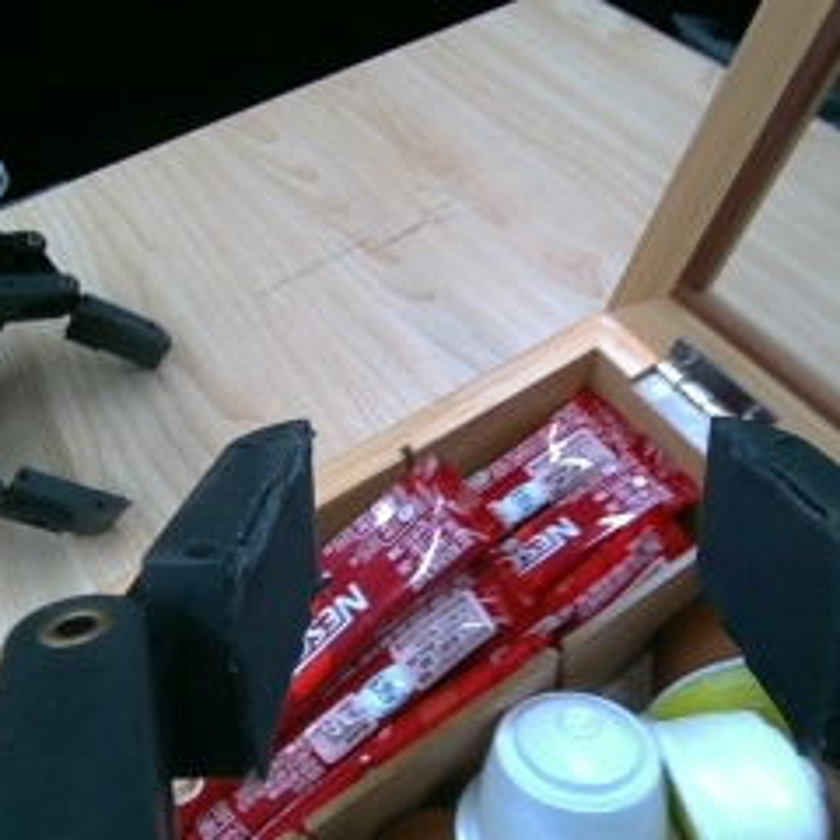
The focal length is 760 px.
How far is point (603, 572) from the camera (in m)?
0.21
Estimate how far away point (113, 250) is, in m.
0.39
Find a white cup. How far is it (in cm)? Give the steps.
Position in the image: (568, 782)
Edge pixels: (484, 766), (659, 766)
Apparent span = 659 - 484 = 175 px
Actual span ~ 3.8 cm
Depth = focal length * actual span / apparent span = 760 * 3.8 / 175 = 16.5 cm
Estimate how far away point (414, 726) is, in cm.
17.7
